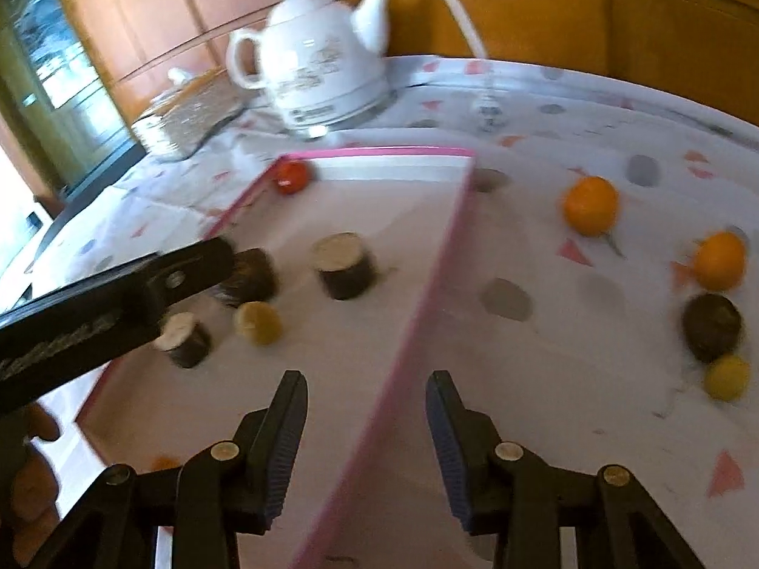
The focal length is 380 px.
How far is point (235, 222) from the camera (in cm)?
30.0
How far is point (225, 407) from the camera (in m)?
0.200
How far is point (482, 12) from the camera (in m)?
0.352
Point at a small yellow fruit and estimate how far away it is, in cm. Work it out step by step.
Pixel: (257, 321)
Endpoints: (249, 302), (266, 344)
Size in pixels = sqrt((266 - 249)**2 + (344 - 302)**2) = 45 px
Real size ~ 2.7 cm
Depth = focal length * real size / size in pixels = 380 * 2.7 / 45 = 22.8 cm
